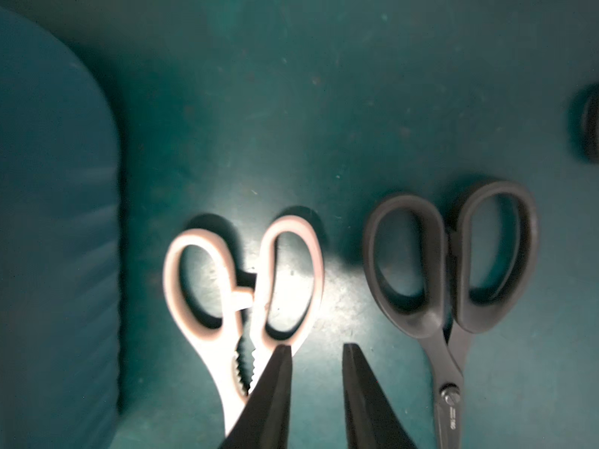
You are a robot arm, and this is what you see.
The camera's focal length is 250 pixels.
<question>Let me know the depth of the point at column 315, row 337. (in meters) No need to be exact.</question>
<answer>Approx. 0.13 m.</answer>
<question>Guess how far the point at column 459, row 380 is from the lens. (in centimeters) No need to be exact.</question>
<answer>Approx. 13 cm.</answer>
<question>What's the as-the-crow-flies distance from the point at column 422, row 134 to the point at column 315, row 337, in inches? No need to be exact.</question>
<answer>Approx. 4 in.</answer>
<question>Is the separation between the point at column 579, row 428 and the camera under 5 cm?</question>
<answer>No.</answer>
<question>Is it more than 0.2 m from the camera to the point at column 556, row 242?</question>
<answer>No.</answer>
